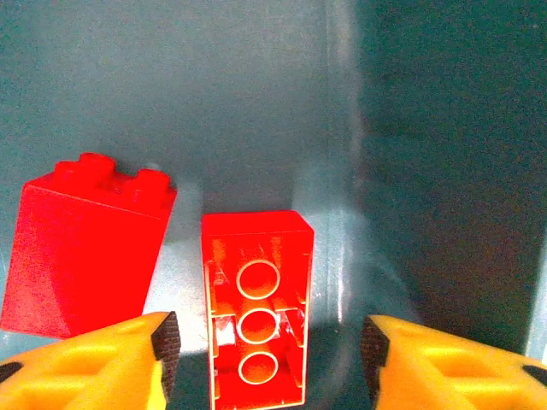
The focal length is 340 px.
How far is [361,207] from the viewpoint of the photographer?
0.11 metres

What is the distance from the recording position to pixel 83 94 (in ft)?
0.32

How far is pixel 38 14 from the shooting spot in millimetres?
90

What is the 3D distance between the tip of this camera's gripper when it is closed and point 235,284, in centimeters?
1.6

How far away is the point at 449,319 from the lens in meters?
0.08

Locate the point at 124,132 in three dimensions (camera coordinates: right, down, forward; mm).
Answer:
(-44, -23, 102)

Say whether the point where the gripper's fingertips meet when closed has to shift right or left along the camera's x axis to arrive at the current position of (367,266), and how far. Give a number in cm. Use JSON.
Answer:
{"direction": "right", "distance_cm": 3.4}

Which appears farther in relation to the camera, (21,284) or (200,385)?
(200,385)

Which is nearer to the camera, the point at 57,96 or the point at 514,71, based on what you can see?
the point at 514,71

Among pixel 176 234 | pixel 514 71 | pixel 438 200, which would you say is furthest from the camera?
pixel 176 234

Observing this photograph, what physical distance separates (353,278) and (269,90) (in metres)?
0.07

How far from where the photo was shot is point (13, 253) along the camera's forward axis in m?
0.08

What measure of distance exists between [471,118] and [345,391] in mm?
111

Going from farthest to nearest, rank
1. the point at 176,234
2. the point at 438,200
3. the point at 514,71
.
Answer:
the point at 176,234 → the point at 438,200 → the point at 514,71

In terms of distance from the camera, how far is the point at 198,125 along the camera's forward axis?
0.343 ft

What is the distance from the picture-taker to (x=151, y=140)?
4.08 inches

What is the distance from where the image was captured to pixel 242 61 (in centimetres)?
10.1

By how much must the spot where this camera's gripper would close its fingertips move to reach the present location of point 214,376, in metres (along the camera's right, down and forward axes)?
(-0.018, 0.019, 0.012)

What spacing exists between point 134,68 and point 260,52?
37 millimetres

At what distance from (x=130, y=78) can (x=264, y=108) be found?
0.04 m

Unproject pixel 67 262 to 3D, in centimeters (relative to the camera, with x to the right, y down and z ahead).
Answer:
(-4.7, 1.3, 7.8)

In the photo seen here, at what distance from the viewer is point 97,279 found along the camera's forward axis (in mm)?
81

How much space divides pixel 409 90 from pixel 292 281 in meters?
0.06

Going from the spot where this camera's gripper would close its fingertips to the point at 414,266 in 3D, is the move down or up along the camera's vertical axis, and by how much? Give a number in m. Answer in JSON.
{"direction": "up", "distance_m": 0.018}

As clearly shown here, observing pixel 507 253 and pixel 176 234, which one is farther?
pixel 176 234

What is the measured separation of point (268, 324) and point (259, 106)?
0.224 feet

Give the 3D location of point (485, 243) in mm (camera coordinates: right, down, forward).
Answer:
(47, 8, 71)
